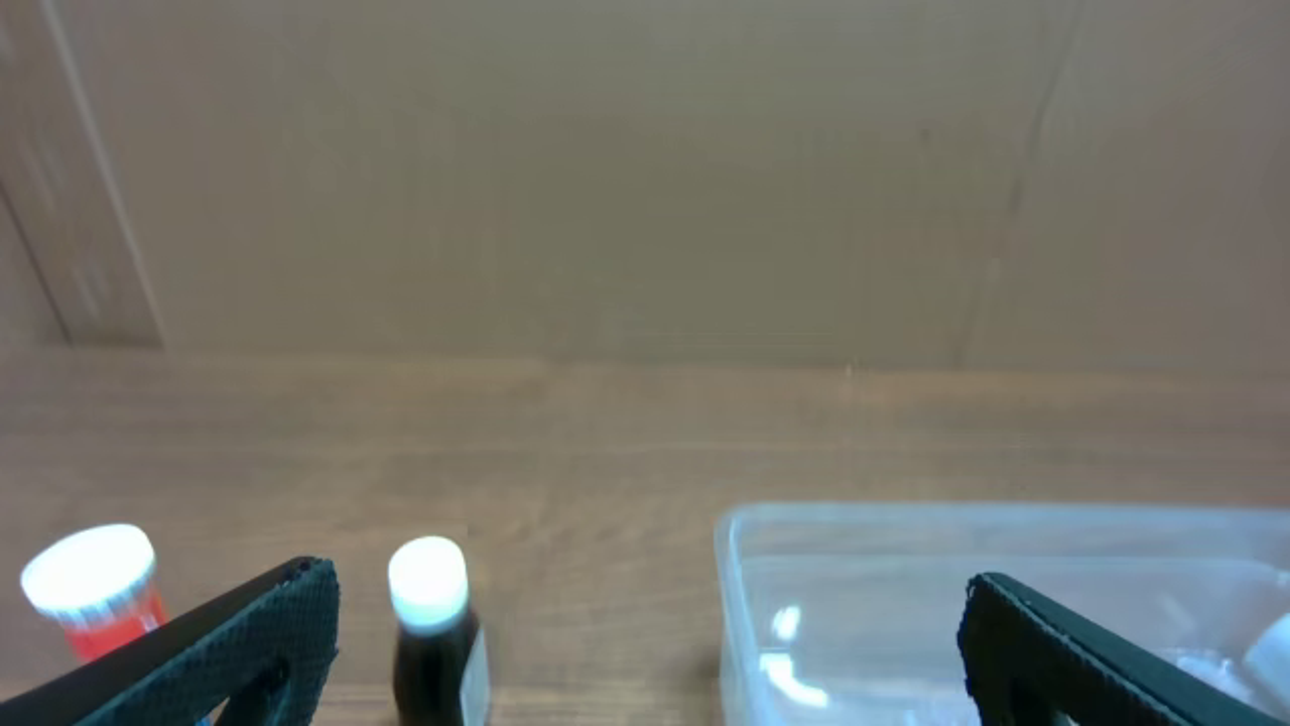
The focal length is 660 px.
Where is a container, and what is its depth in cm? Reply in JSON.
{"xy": [843, 573], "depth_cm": 33.6}
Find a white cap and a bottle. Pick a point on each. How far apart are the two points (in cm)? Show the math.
White cap: at (428, 563), depth ≈ 26.7 cm
Bottle: at (440, 656), depth ≈ 26.6 cm
Difference in the image plane ≈ 3.8 cm
Depth difference = 26.7 - 26.6 = 0.1 cm
Distance = sqrt(difference in the image plane^2 + depth difference^2) = sqrt(3.8^2 + 0.1^2) = 3.8 cm
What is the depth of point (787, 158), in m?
0.573
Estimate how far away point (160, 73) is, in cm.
51.7
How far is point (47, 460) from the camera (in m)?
0.482
